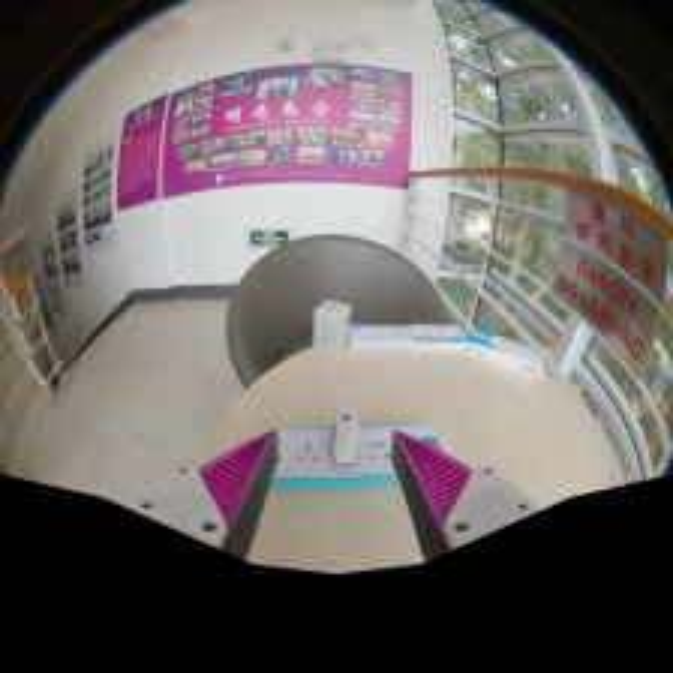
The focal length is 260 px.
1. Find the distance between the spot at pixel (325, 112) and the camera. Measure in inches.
58.6 inches
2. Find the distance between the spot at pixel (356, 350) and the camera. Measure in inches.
16.9 inches
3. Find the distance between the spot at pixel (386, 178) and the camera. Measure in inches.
71.4 inches
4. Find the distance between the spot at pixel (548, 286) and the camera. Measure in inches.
21.6 inches
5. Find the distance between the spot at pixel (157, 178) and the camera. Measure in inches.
64.3 inches
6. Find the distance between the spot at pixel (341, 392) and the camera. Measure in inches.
13.5 inches
